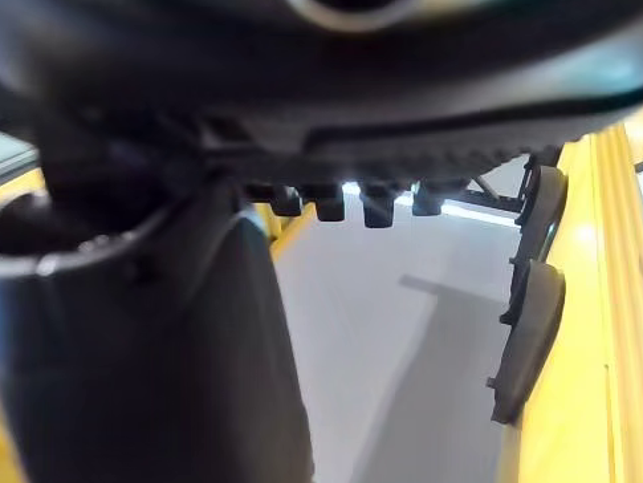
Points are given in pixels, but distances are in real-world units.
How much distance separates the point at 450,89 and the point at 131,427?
0.201ft

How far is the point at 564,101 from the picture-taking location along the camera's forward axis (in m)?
0.054

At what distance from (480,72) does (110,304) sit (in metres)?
0.055

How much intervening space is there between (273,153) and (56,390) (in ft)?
0.139

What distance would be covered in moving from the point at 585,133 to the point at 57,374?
7.9 cm

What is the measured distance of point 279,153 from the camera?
6.2 centimetres

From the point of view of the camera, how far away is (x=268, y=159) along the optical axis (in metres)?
0.063

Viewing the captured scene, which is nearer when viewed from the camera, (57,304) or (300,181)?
(57,304)

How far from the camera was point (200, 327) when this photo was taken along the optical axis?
0.057 m

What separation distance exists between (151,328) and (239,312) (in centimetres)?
1.6

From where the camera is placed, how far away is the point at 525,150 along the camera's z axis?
64 mm

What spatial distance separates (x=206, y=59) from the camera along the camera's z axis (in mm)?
53

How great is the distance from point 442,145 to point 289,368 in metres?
0.051

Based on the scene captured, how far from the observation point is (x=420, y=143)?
6.1cm

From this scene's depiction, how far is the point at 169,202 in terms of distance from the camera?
0.058 meters

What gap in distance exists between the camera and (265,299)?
0.237 ft

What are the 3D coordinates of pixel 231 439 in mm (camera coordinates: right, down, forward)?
(-14, 31, 61)

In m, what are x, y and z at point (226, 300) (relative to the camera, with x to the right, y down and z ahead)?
(-0.015, 0.009, 0.062)

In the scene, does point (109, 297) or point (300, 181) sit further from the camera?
point (300, 181)

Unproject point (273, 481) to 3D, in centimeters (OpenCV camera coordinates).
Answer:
(-0.9, 4.3, 7.1)
